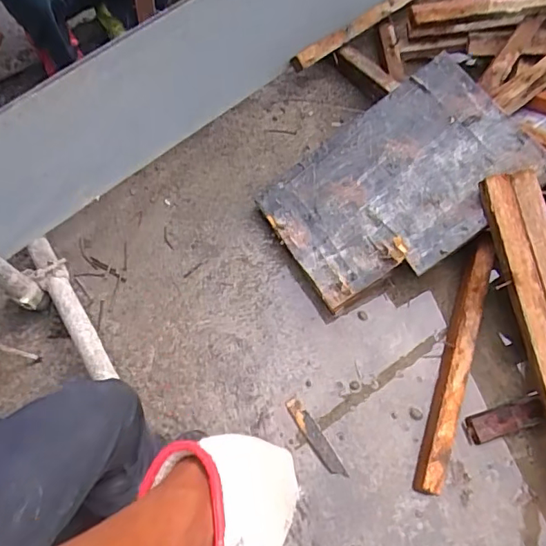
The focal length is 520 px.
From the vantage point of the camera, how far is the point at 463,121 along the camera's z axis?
114.3 cm

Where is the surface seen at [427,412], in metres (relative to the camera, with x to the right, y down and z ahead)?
(0.342, 0.307, 1.143)

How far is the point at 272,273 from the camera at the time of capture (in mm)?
1275

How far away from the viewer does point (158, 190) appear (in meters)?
1.369

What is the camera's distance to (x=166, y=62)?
97.0 cm

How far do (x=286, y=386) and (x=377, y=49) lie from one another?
0.963 m

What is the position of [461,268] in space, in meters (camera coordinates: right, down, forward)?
(0.455, -0.011, 1.236)

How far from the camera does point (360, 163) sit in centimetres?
122.4

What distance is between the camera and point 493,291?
47.42 inches

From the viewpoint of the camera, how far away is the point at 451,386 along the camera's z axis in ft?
3.704

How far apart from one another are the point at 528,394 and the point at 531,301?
0.250 metres

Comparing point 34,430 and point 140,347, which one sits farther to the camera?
point 140,347

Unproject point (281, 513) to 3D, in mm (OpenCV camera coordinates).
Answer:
(6, 176, 384)

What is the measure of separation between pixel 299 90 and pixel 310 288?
0.592 meters

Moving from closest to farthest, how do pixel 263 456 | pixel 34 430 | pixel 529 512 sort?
pixel 263 456
pixel 34 430
pixel 529 512

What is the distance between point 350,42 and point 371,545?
1221 mm

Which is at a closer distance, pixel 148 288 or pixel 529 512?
pixel 529 512

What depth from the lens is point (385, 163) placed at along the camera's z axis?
119.5cm

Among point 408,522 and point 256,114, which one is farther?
point 256,114

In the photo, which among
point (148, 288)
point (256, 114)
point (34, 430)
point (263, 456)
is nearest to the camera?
point (263, 456)

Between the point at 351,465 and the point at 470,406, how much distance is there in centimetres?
29.2

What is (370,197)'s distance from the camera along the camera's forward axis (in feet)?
3.983

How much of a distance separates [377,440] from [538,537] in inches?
14.43
